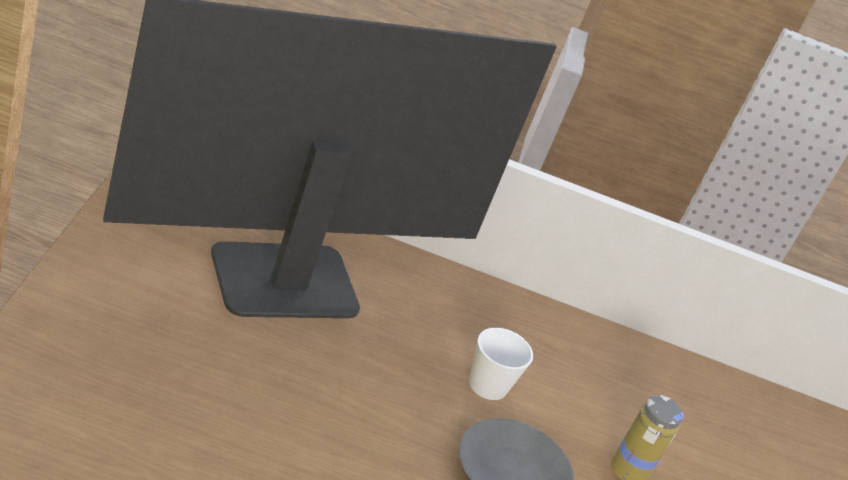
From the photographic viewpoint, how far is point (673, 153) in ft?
12.056

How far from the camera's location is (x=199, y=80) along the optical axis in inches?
67.23

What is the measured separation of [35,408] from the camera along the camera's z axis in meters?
1.654

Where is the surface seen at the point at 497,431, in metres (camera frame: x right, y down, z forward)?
(0.109, 0.284, 1.865)

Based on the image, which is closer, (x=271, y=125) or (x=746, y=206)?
(x=271, y=125)

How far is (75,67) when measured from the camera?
348.9 cm

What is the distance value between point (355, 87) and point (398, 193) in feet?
0.728

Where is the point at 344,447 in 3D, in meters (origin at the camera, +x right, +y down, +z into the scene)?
(-0.112, 0.291, 1.767)

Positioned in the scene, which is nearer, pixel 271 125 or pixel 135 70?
pixel 135 70

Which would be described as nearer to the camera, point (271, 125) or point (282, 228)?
point (271, 125)

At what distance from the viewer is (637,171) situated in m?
3.730

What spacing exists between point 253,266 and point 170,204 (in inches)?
8.44

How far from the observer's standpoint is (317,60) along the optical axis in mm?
1744

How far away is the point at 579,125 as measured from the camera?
3684 millimetres

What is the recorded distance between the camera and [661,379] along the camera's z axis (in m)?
2.107

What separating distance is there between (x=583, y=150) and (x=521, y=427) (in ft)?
6.414

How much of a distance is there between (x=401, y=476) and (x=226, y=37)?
0.648m

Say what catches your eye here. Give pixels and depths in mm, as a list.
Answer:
- cup (501, 353): 1966 mm
- monitor (313, 139): 1832 mm
